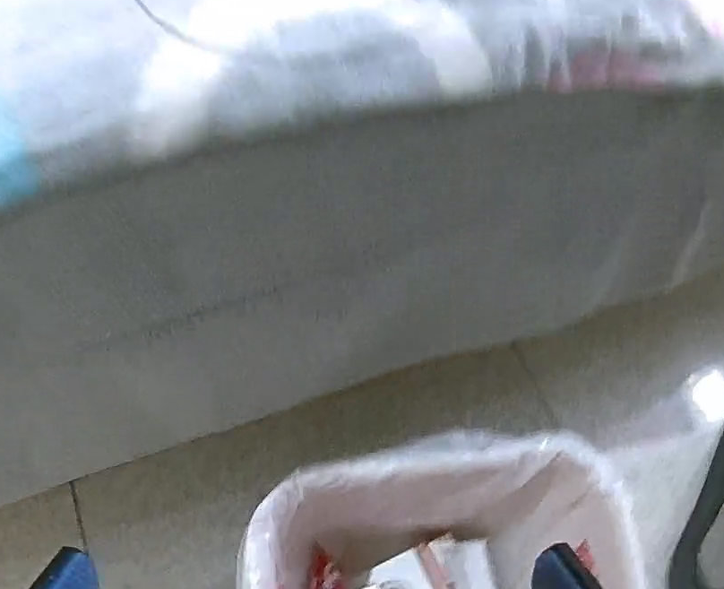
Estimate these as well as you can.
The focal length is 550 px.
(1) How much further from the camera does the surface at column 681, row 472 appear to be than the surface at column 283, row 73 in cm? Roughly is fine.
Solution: ~40 centimeters
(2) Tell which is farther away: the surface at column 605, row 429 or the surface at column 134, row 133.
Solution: The surface at column 605, row 429
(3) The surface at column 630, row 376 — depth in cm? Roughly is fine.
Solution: ~59 centimeters
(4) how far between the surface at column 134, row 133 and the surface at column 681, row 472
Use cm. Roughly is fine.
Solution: ~63 centimeters
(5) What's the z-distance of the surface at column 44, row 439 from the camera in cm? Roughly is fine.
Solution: ~22 centimeters
